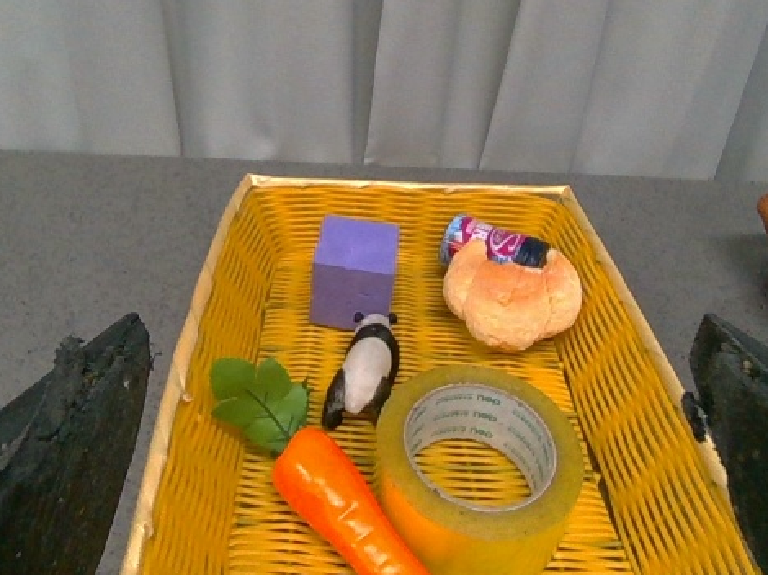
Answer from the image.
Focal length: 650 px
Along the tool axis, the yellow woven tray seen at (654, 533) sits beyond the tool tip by 13.6 centimeters.
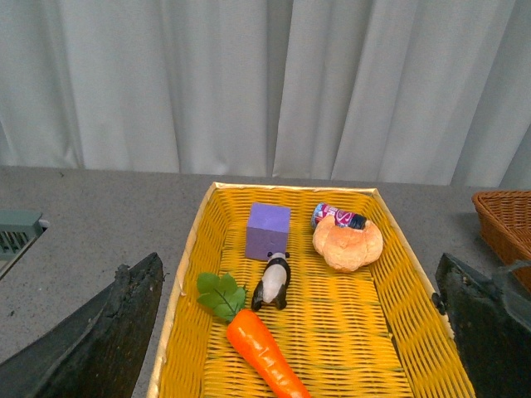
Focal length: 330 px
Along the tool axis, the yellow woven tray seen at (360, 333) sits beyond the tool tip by 18.6 centimeters.
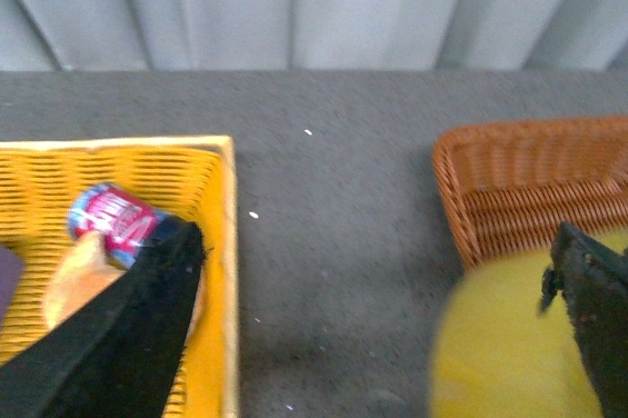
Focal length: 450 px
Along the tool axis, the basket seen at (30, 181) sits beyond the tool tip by 20.3 centimeters.
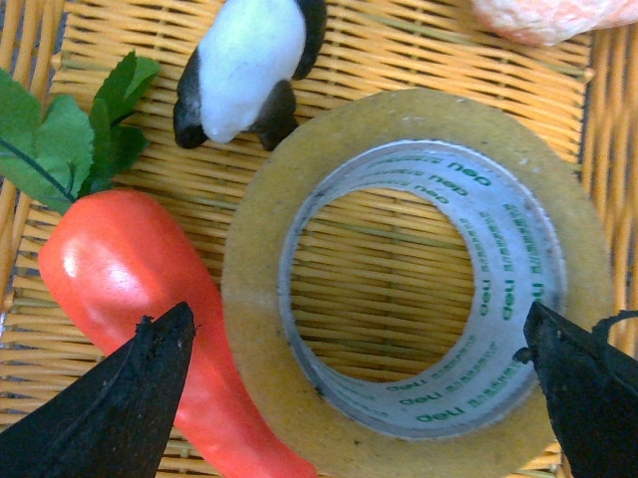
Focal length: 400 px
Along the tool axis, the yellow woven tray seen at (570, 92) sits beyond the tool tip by 10.4 centimeters.
